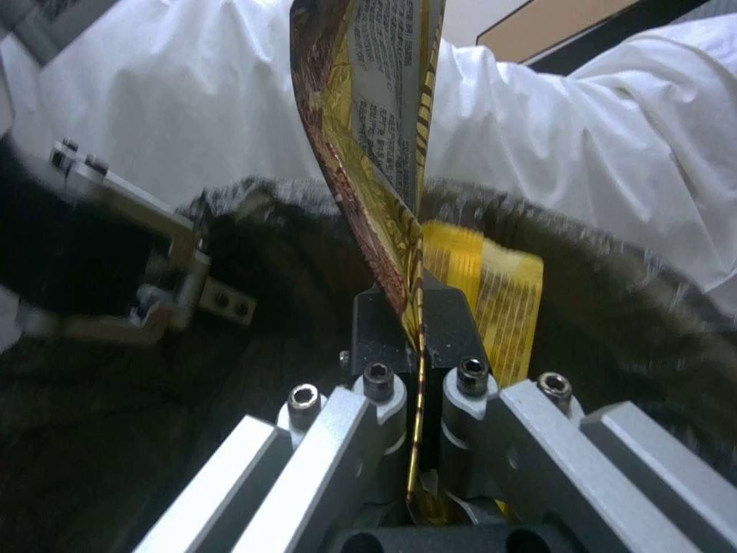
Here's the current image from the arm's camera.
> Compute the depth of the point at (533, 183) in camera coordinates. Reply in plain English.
Somewhere near 15.7 inches.
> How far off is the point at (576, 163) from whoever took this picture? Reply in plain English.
Roughly 15.9 inches.
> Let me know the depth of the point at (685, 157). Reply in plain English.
Maybe 15.9 inches.
